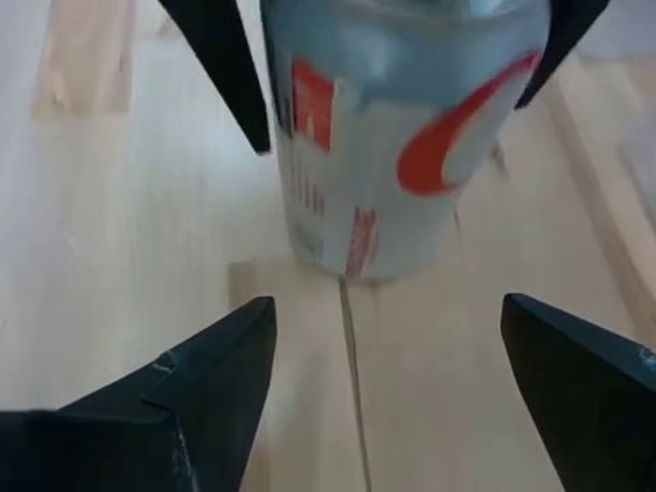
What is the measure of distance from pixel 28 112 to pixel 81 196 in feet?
0.182

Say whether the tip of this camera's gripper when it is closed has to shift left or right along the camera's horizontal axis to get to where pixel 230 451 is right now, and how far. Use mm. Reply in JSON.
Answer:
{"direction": "left", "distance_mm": 35}

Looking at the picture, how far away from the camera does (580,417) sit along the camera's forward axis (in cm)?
7.9

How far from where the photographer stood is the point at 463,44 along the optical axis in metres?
0.082

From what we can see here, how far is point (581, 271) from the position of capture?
188mm

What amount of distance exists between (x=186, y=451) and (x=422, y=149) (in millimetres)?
76

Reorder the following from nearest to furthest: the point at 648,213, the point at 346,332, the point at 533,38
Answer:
the point at 533,38, the point at 346,332, the point at 648,213

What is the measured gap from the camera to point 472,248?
0.629 ft

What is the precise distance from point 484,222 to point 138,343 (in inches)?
6.00

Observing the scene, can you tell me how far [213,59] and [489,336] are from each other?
14.2 cm

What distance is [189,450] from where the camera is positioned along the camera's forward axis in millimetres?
64

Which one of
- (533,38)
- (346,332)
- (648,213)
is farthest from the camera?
(648,213)

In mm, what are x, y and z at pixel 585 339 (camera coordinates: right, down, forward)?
(48, 17, 79)

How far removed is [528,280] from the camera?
186 mm

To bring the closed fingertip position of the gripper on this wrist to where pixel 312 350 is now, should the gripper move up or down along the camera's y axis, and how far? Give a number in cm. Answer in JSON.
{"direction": "down", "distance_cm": 2.2}

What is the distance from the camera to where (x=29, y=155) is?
204 millimetres

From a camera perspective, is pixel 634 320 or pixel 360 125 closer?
pixel 360 125

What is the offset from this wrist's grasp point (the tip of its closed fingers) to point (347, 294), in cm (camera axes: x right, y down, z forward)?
(-1.0, 0.1, 7.4)

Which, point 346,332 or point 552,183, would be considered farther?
point 552,183

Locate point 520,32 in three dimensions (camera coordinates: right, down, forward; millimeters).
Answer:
(38, -42, 84)

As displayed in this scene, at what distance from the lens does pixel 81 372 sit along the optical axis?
0.166 meters

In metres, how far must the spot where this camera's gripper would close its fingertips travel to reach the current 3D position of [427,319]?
0.074

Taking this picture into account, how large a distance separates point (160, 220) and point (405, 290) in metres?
0.107

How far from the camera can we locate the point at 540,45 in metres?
0.092

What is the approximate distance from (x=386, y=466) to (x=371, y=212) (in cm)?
9.3

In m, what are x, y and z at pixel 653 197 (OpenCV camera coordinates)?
(0.161, -0.024, 0.205)

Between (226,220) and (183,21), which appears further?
(226,220)
